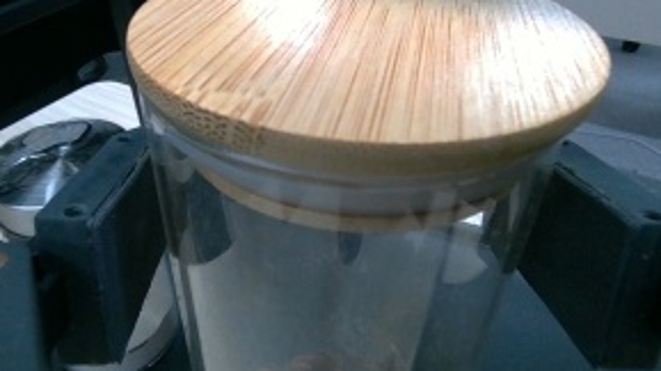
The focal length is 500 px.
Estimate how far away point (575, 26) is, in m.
0.076
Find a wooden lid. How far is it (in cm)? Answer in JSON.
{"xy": [351, 67], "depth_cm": 6.4}
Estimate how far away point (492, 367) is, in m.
0.223
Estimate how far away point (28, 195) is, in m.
0.168
